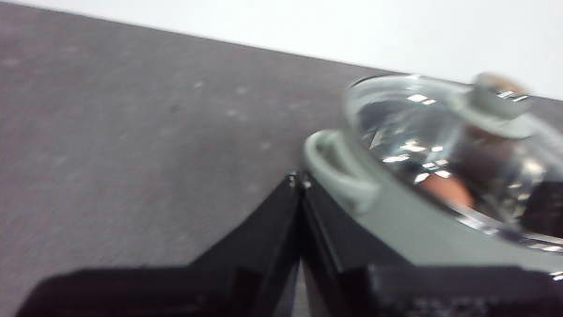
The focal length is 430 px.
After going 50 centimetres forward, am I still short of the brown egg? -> no
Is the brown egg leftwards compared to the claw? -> no
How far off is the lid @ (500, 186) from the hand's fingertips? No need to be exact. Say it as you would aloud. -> thirty-eight centimetres
